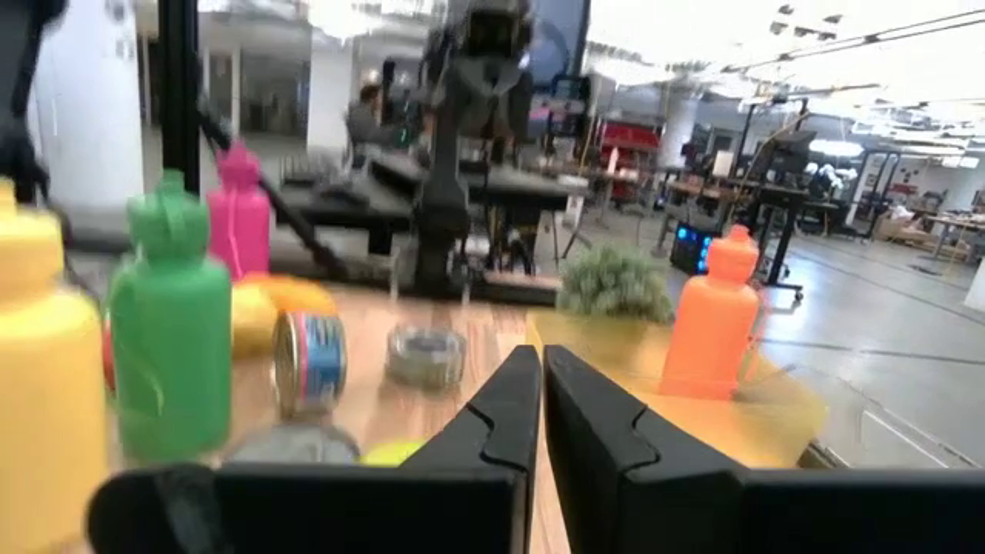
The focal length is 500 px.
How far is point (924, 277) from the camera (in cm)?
537.7
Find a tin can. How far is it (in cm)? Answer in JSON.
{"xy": [310, 337], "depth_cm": 40.8}
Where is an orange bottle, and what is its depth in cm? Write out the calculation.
Position in the image: (719, 300)
Edges: (681, 304), (752, 323)
Apparent span = √((752 - 681)² + (323 - 304)²) = 73 px
Actual span ≈ 7.0 cm
Depth = focal length × actual span / apparent span = 500 × 7.0 / 73 = 47.9 cm
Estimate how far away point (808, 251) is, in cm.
584.4
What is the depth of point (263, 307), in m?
0.500
